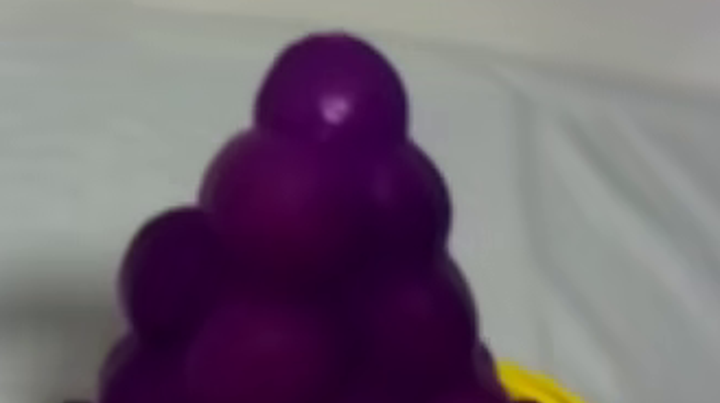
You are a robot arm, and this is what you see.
Is the point at (559, 325) nearer than 0.3m to the camera or not? Answer yes or no. -> no
Depth reading at the point at (114, 90)? Roughly is fine. -> 0.41m
What's the depth of the point at (416, 95) in this frame? Roughly is fine. -> 0.46m
Find the depth of the point at (596, 79). Roughly is fine. -> 0.50m
